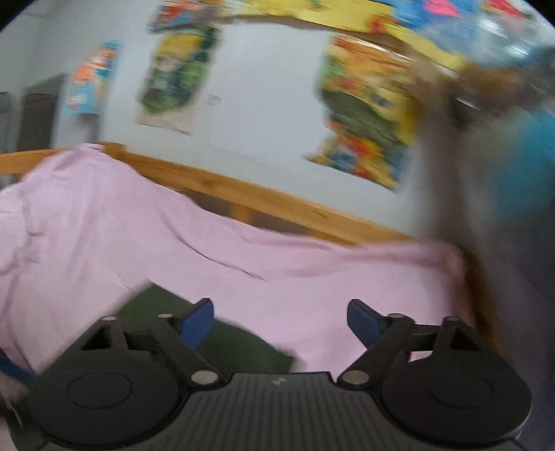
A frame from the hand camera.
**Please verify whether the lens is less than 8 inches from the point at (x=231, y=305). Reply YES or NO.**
NO.

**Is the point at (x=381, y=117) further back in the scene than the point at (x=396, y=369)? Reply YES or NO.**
YES.

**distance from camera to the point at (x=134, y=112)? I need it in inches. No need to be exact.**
Roughly 28 inches.

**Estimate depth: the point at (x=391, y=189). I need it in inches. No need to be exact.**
Roughly 24 inches.

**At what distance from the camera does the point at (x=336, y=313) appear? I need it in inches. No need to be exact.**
Roughly 17 inches.

